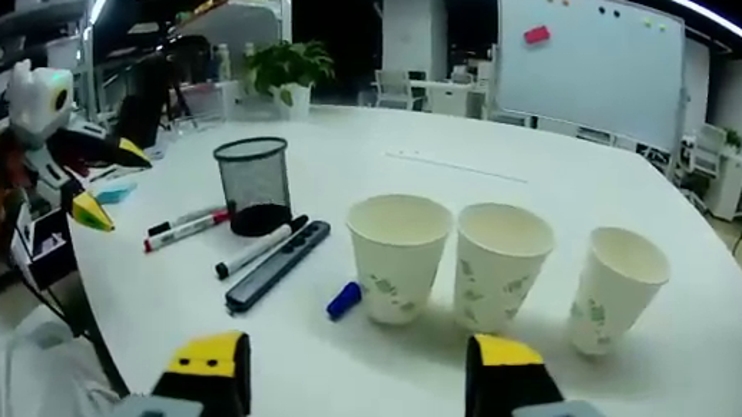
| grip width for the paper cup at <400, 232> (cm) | 6 |
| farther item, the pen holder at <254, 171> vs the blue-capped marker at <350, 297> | pen holder |
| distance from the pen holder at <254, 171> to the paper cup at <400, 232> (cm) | 17 |
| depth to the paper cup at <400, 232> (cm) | 24 |
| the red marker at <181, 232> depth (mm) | 322 |
